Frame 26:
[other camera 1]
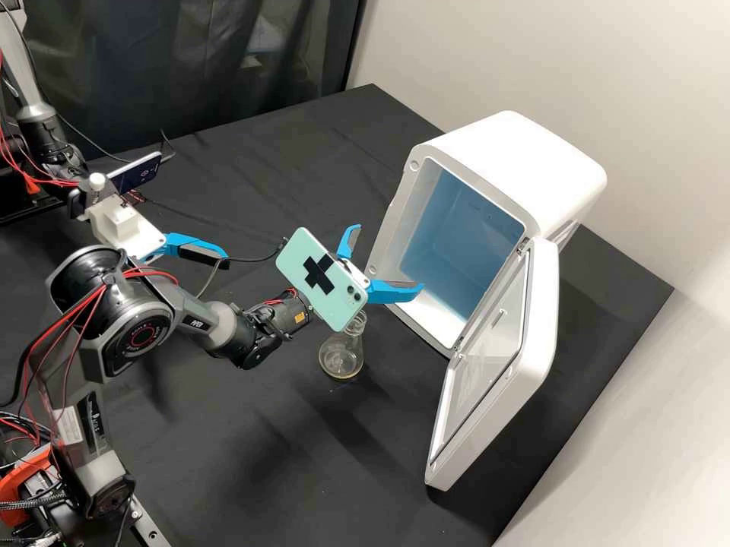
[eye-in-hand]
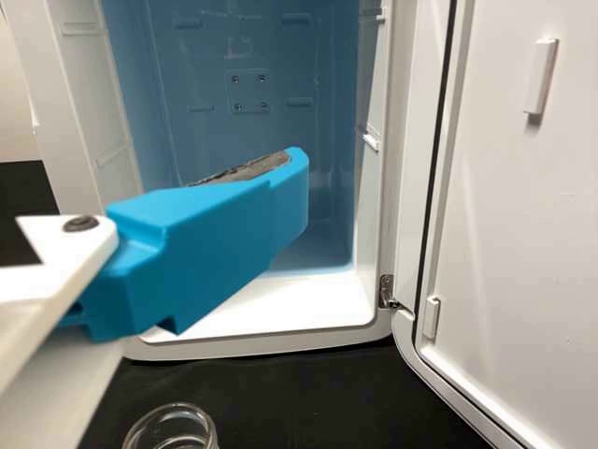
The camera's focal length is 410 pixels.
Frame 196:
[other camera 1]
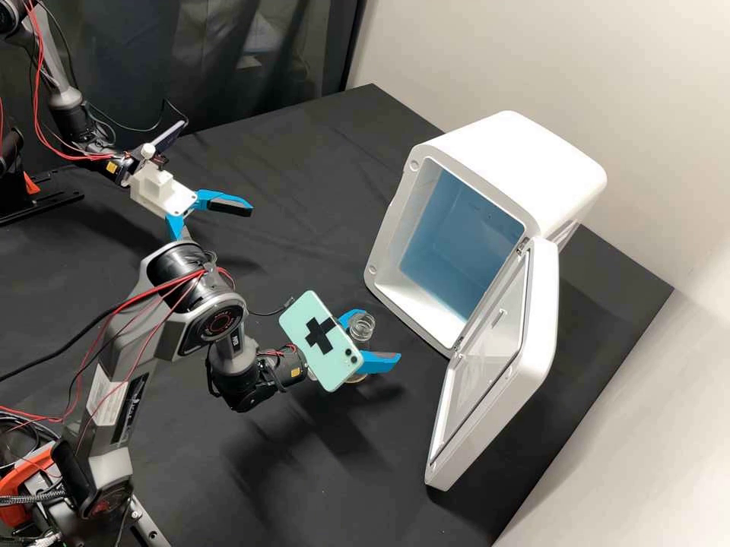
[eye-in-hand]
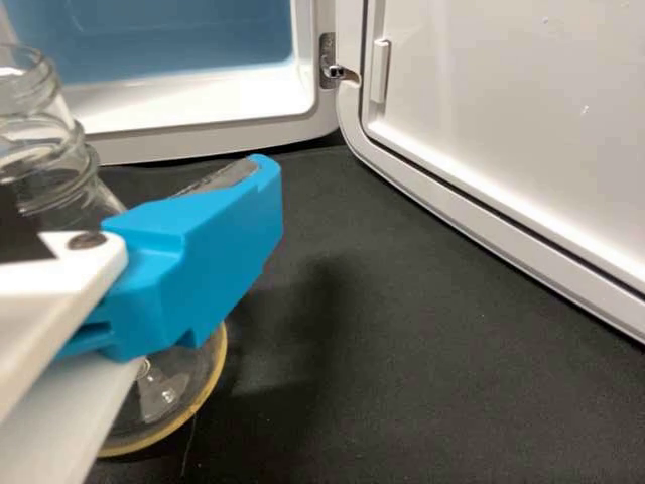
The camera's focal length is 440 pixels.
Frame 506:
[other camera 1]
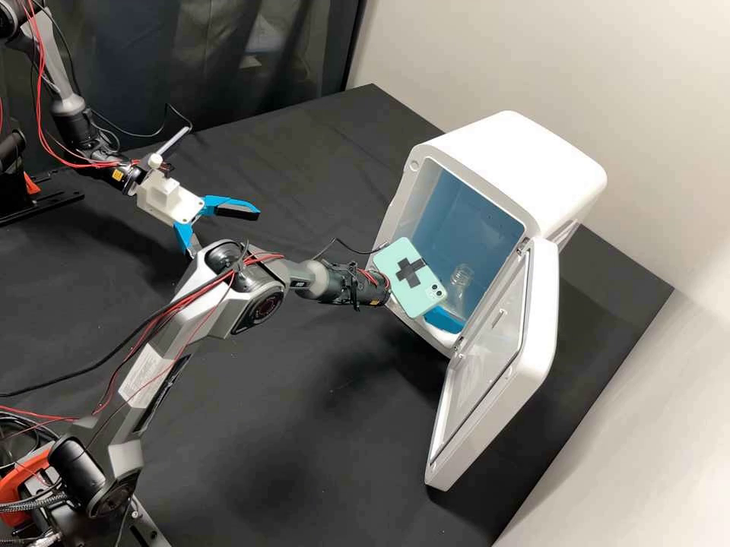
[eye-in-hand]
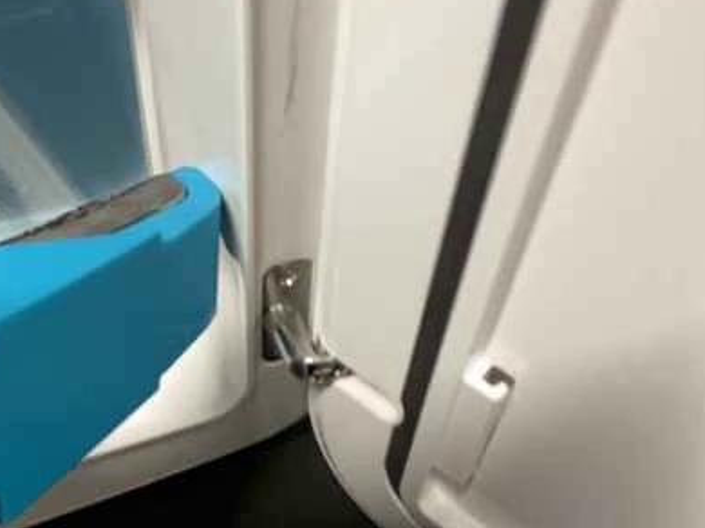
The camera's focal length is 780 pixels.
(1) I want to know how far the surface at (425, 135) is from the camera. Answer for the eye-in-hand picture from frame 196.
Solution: Approximately 241 mm.
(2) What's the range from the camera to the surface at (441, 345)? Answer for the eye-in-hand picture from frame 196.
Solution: Approximately 192 mm.
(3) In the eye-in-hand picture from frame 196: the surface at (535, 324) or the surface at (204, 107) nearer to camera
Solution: The surface at (535, 324).
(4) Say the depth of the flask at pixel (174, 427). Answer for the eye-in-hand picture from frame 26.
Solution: Approximately 291 mm.
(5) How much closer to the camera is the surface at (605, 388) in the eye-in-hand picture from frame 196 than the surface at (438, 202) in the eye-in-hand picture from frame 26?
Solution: 92 mm.
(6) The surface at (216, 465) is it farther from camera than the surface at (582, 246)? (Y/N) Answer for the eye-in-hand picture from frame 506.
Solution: Y.
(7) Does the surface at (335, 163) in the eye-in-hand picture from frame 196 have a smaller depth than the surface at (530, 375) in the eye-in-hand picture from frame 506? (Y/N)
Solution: N.
